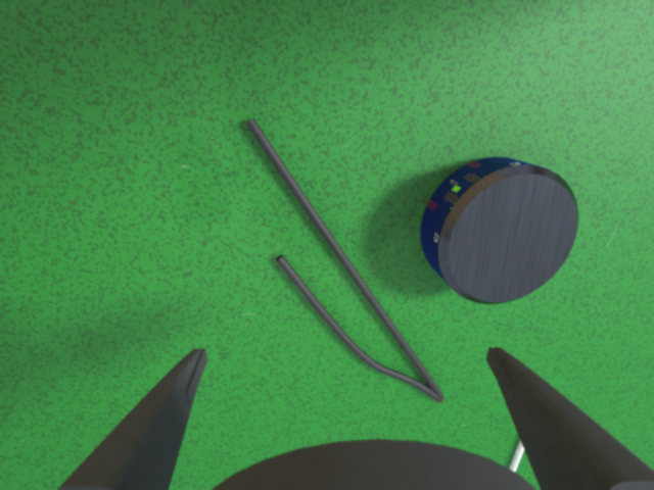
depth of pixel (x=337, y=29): 192 mm
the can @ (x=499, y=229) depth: 209 mm
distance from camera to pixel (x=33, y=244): 209 mm
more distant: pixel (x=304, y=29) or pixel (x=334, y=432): pixel (x=334, y=432)
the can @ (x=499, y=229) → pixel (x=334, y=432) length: 198 mm
